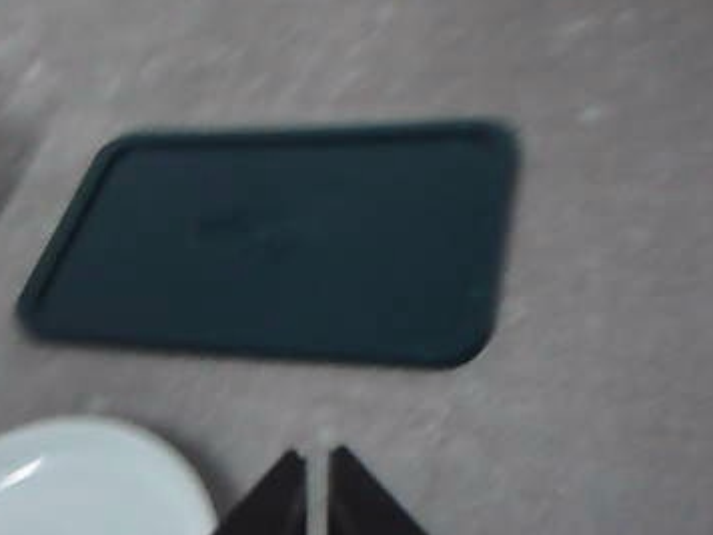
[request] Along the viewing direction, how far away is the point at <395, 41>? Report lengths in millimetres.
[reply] It's roughly 586 mm from the lens.
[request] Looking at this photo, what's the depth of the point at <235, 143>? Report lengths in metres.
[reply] It's about 0.553 m away.
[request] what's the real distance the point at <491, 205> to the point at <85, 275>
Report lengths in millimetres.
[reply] approx 233 mm
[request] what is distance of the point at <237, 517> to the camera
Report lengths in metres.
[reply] Depth: 0.100 m.
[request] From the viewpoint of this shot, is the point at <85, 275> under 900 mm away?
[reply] yes
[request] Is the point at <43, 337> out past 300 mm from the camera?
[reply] yes
